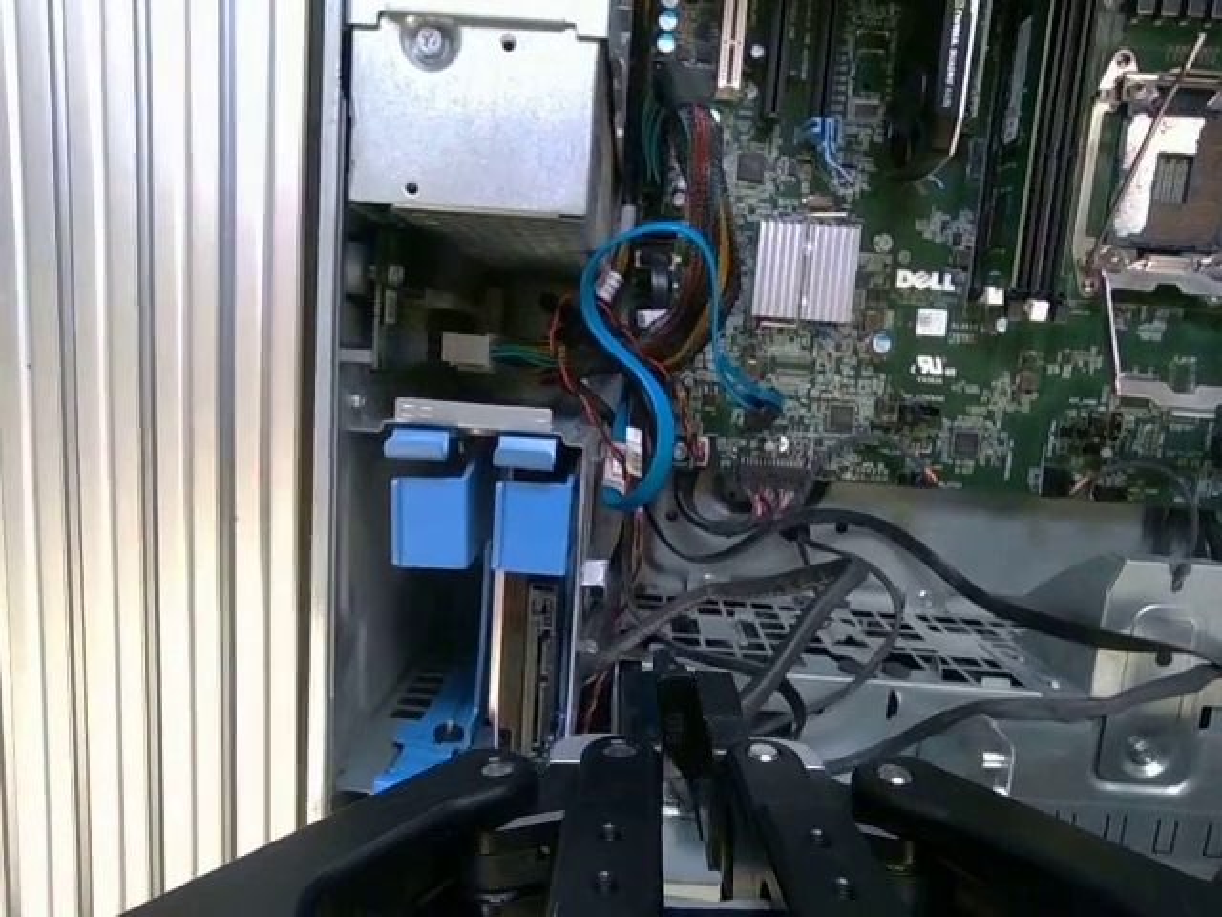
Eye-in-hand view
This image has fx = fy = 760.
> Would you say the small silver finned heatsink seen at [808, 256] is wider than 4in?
Nope
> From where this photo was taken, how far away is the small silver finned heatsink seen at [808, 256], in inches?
12.8in
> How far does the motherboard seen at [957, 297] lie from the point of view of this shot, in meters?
0.331m
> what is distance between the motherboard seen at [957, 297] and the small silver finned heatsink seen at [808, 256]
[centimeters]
7.0cm
